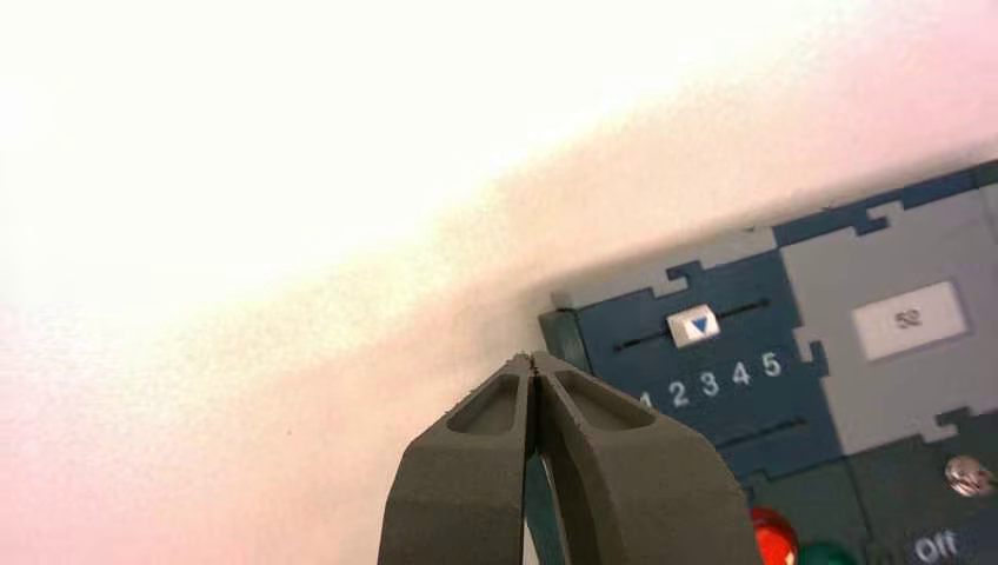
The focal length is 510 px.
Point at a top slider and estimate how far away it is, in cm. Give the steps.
Pixel: (693, 327)
Endpoints: (671, 332), (716, 317)
Span in pixels = sqrt((716 - 671)^2 + (332 - 317)^2) = 47 px
Actual span: about 2.1 cm
Distance from the camera = focal length * actual span / span in pixels = 510 * 2.1 / 47 = 22.8 cm
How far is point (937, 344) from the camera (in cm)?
23.2
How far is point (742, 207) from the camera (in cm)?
32.2
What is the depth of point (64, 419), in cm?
31.0
